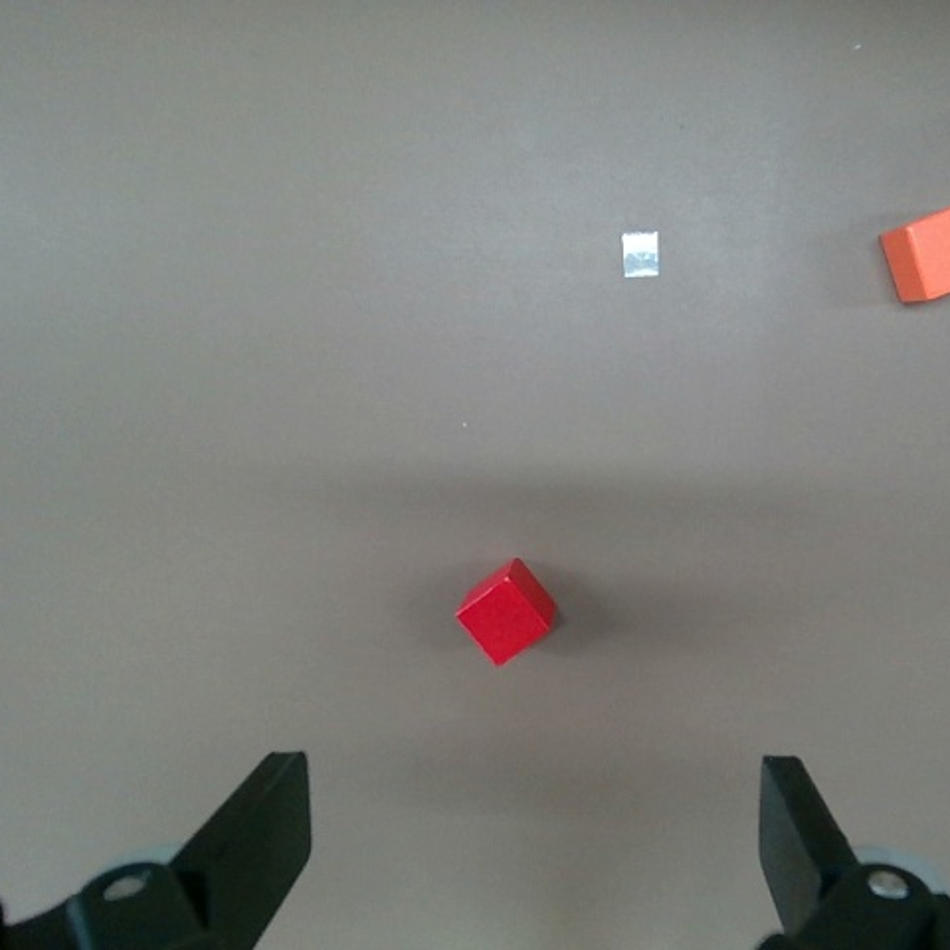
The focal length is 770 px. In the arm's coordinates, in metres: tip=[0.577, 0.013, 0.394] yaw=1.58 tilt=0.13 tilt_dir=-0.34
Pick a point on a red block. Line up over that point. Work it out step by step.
Red block: pixel (507, 612)
Where the gripper would land: (596, 455)
Offset right in the picture ≈ -0.060 m
Offset up in the picture ≈ -0.099 m
Picture right, in the arm's axes = (cos(yaw), sin(yaw)) = (cos(1.58), sin(1.58)) = (-0.009, 1.000)
Picture up, in the arm's axes = (-sin(yaw), cos(yaw)) = (-1.000, -0.009)
Move = offset right × picture right + offset up × picture up = -0.060 × (-0.009, 1.000) + (-0.099) × (-1.000, -0.009) = (0.100, -0.059) m
Target = tip + move = (0.577, 0.013) + (0.100, -0.059) = (0.677, -0.046) m
Length of the move = √(0.100² + (-0.059)²) = 0.116 m
Lined up already (within 0.02 m)? 0.116 ≥ 0.02, so no
